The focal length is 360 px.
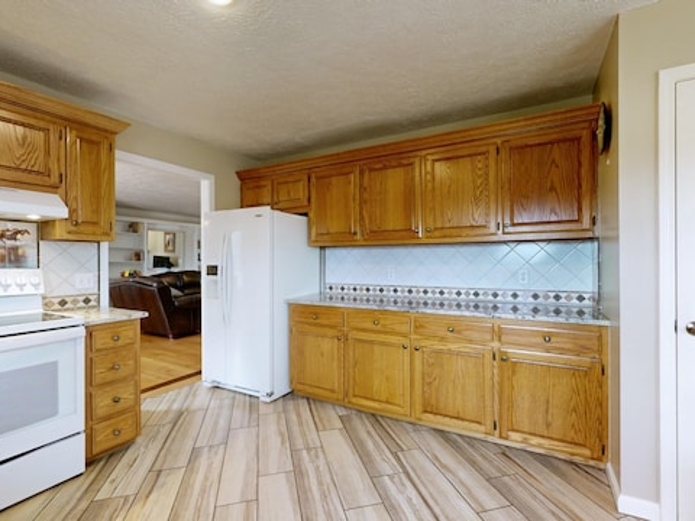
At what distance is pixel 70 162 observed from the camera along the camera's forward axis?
225 centimetres

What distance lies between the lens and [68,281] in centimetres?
255

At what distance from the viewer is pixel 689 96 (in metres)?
1.56

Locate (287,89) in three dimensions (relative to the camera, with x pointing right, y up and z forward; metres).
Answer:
(-0.40, 1.16, 2.45)

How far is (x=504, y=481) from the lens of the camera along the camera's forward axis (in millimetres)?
1969

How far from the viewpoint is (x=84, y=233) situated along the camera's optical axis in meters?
2.33

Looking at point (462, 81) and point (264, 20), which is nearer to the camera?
point (264, 20)

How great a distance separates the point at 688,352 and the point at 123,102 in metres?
3.63

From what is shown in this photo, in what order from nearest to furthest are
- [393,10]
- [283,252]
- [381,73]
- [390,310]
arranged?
[393,10] < [381,73] < [390,310] < [283,252]

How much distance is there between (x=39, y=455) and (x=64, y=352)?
1.67 feet

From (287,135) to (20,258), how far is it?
2.16m

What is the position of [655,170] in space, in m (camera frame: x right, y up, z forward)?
(1.39, 0.41, 1.63)

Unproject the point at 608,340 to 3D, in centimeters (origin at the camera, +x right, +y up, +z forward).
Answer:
(145, -45, 200)

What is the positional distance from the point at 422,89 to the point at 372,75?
15.5 inches

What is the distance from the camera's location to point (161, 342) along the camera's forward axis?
17.6 feet

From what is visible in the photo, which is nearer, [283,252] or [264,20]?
[264,20]

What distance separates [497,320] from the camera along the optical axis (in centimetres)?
231

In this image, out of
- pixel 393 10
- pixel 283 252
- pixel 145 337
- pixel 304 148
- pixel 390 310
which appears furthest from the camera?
pixel 145 337

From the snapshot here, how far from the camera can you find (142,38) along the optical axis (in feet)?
6.17

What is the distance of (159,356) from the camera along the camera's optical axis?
14.9 feet

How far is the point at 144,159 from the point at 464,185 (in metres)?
2.59

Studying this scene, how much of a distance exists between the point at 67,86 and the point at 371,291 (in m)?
2.73

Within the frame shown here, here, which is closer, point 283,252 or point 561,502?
point 561,502
